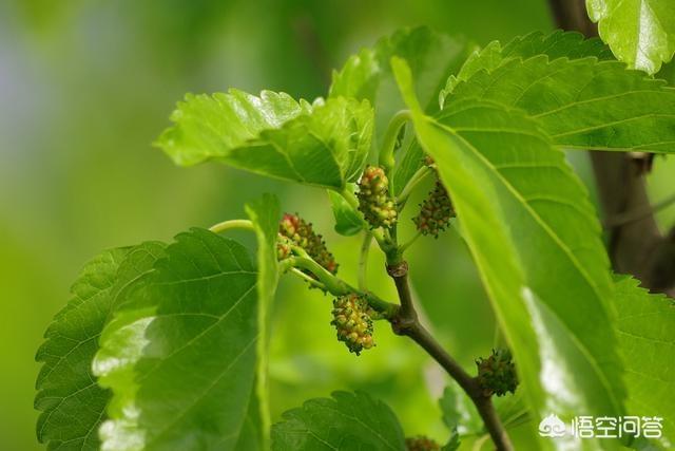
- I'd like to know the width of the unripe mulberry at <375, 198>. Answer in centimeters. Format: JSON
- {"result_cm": 0.8}
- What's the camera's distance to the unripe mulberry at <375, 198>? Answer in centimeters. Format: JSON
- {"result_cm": 40.8}
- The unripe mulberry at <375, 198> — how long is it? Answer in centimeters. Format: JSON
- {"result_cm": 1.7}
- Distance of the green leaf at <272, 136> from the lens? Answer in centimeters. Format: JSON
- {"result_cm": 37.9}
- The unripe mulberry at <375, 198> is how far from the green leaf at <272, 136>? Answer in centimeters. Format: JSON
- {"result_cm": 4.2}
